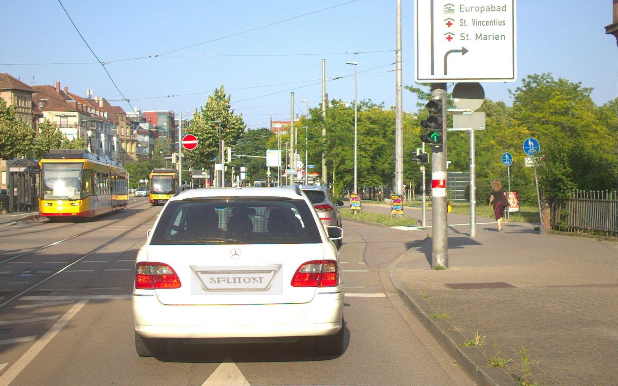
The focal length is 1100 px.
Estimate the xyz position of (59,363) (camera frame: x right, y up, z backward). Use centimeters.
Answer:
(-212, -149, -945)

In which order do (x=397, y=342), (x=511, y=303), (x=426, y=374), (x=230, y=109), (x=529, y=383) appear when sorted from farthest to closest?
(x=230, y=109) → (x=511, y=303) → (x=397, y=342) → (x=426, y=374) → (x=529, y=383)

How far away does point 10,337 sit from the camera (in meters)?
11.1

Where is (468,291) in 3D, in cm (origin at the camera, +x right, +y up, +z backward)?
(222, -140, -1513)

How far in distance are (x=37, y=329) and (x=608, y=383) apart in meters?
6.33

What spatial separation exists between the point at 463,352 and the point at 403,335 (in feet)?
5.80

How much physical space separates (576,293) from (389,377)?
239 inches

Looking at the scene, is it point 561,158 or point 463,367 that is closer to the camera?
point 463,367

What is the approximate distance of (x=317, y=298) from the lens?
8.39 metres

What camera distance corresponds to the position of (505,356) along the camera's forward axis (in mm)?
8782

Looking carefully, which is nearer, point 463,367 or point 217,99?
point 463,367

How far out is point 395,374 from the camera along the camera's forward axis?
8.92 m

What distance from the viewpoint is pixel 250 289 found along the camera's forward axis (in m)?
8.39

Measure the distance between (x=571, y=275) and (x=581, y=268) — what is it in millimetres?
1637

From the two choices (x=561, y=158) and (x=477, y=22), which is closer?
(x=477, y=22)

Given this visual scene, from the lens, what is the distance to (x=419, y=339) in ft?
35.6

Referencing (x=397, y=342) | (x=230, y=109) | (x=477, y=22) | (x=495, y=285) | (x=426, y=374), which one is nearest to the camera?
(x=426, y=374)

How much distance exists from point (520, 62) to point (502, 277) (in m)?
4.20

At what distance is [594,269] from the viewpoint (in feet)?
61.5

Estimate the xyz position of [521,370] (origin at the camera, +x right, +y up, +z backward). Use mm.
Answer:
(1620, -1364, -8326)

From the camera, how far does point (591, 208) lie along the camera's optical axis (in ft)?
95.5

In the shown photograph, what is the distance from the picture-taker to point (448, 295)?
14.0 m

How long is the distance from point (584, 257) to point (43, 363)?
46.3 feet
